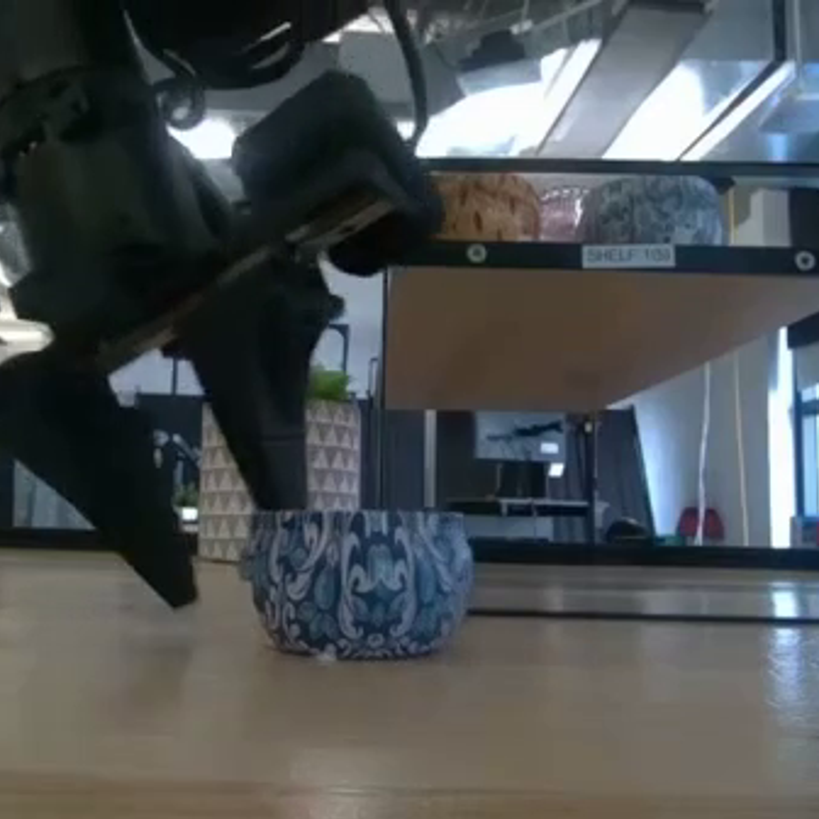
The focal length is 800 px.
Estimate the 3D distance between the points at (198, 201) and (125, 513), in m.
0.108
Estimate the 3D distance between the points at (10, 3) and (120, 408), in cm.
12.6
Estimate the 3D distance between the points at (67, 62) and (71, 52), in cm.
0.4
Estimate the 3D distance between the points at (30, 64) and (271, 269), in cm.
10.0
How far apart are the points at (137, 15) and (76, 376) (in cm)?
11.3
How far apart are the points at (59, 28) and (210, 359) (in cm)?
11.7
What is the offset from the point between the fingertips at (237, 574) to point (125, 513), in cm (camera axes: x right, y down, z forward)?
-3.4, -1.8, 0.2
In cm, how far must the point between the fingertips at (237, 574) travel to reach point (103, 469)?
5.2
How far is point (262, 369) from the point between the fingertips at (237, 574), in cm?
6.1
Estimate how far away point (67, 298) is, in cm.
23.6
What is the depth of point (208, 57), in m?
0.254
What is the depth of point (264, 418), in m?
0.218
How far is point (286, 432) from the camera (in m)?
0.228
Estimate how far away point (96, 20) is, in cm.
24.6
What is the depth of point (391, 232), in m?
0.241
